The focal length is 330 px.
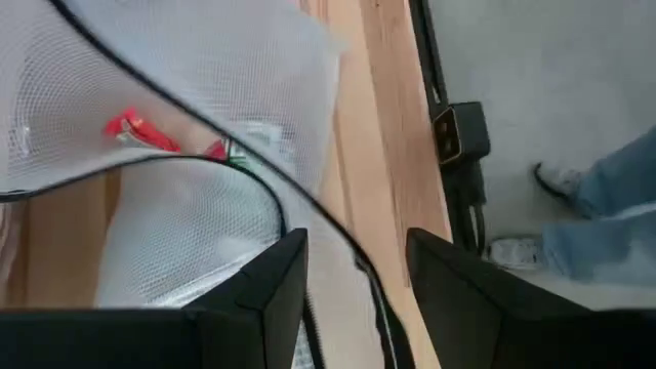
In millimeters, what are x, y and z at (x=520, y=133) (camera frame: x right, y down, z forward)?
(706, -200, 1227)

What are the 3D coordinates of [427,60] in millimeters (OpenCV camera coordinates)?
(99, -129, 337)

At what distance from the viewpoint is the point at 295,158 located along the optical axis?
0.316 m

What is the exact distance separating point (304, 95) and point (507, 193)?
3.574ft

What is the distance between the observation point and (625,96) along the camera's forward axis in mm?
1278

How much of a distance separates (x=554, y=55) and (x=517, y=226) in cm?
70.1

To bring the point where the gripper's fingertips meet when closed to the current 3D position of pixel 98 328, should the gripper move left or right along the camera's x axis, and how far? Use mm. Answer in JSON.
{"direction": "left", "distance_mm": 34}

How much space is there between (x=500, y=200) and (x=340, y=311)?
1070 mm

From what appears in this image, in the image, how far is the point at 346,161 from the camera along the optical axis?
1.042ft

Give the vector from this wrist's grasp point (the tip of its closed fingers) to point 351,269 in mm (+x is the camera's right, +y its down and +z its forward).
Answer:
(8, 55, 192)

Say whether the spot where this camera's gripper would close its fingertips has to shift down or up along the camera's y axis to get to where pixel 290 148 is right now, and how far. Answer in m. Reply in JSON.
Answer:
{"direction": "up", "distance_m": 0.057}

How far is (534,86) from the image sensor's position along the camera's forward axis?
1.264 m

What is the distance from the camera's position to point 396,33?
341mm

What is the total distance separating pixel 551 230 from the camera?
3.473ft

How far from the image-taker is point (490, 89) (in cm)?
125.7

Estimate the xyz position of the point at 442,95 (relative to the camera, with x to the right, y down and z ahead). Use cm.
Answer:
(11.1, -9.2, 33.0)

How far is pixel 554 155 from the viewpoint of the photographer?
3.996 feet

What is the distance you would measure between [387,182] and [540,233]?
110.6cm

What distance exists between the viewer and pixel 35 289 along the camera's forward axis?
291mm

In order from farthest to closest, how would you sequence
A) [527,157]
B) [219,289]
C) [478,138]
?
[527,157] → [478,138] → [219,289]

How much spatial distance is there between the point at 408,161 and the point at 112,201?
0.280 m

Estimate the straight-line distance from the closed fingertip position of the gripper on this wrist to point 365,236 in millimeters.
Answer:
200

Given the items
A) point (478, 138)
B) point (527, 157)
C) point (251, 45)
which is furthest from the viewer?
point (527, 157)

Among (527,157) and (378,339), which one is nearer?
(378,339)

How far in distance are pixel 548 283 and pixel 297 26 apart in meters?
1.230

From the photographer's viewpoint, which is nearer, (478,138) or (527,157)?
(478,138)
